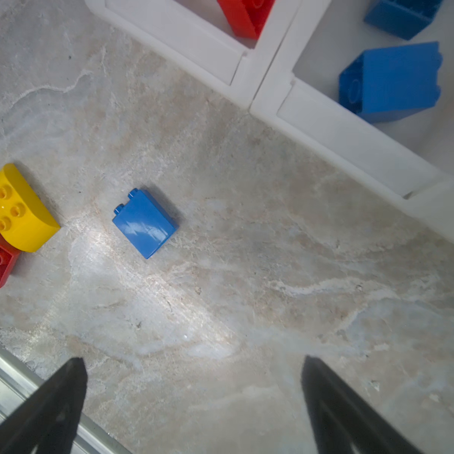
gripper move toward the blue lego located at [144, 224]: left 3.5 centimeters; up 0.4 centimeters; forward 10.7 centimeters
